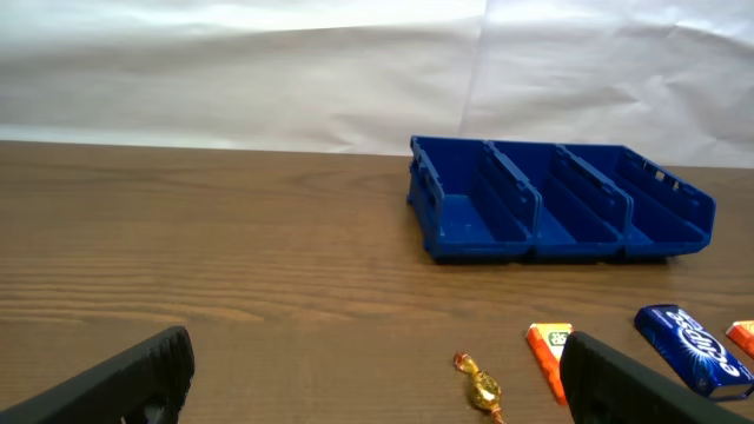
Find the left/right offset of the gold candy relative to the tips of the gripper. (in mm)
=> right: 73
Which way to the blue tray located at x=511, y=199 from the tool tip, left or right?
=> right
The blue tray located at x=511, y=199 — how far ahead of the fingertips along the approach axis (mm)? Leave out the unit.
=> 302
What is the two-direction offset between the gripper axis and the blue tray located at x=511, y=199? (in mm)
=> right: 131, then down: 92
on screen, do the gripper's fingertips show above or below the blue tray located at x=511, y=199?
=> below
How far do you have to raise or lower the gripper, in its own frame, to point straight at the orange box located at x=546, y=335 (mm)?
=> down: 149
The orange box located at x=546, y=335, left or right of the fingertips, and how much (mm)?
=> right: 132
